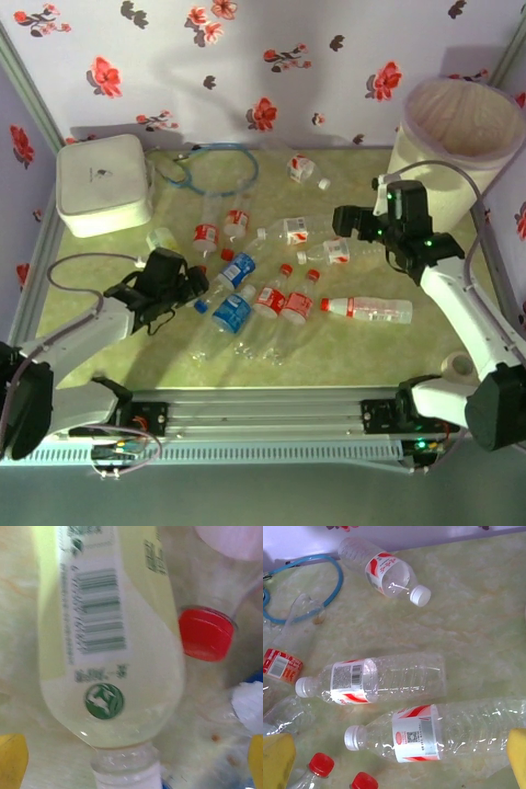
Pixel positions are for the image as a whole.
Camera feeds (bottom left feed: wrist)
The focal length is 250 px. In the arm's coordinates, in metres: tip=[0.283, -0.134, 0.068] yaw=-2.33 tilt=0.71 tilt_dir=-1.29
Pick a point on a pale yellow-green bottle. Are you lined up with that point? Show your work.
Pale yellow-green bottle: at (112, 626)
Spot straight below the gripper: (137, 731)
Error right in the picture ≈ -0.012 m
Error up in the picture ≈ 0.038 m
Picture right, in the arm's axes = (cos(yaw), sin(yaw)) = (cos(-2.33), sin(-2.33)) = (-0.688, -0.725)
Picture up, in the arm's axes = (-sin(yaw), cos(yaw)) = (0.725, -0.688)
Move = error right × picture right + error up × picture up = -0.012 × (-0.688, -0.725) + 0.038 × (0.725, -0.688) = (0.036, -0.017) m
Target = tip + move = (0.283, -0.134) + (0.036, -0.017) = (0.319, -0.151) m
Length of the move = √(0.036² + (-0.017)²) = 0.040 m
Lined up (within 0.02 m)? 0.040 ≥ 0.02, so no
